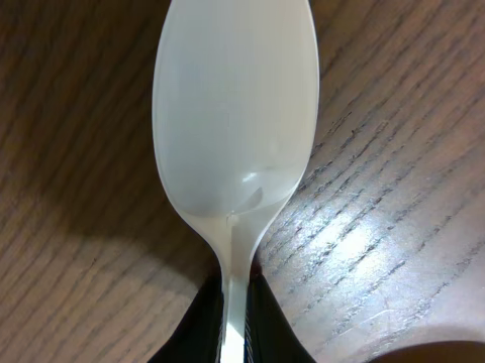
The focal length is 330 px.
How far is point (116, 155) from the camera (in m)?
0.08
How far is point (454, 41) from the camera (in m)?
0.07
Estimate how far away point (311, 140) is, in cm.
7.5
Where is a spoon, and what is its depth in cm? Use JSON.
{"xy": [237, 75], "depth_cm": 6.8}
